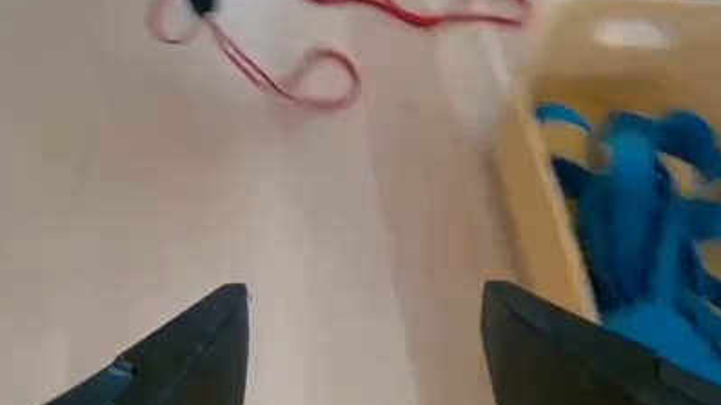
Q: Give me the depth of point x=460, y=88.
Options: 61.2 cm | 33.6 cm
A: 33.6 cm
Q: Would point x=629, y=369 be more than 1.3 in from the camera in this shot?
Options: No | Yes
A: Yes
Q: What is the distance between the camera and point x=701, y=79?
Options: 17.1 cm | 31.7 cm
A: 31.7 cm
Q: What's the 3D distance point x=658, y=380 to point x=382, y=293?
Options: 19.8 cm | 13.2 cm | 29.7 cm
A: 19.8 cm
